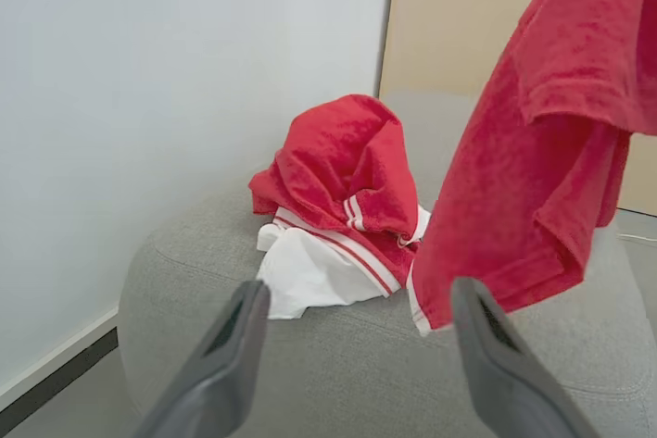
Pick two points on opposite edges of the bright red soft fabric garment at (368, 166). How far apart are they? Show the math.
Real size: about 14.1 cm
Edges: (323, 238), (398, 120)
Size in pixels = sqrt((398 - 323)^2 + (238 - 120)^2) = 140 px
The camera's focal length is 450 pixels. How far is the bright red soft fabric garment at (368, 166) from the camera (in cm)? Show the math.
Distance from the camera = focal length * real size / size in pixels = 450 * 14.1 / 140 = 45.3 cm
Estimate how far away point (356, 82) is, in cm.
140.0
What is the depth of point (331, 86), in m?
1.253
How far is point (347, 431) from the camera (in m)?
0.408
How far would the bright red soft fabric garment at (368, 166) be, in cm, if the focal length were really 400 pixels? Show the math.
Distance from the camera = focal length * real size / size in pixels = 400 * 14.1 / 140 = 40.3 cm
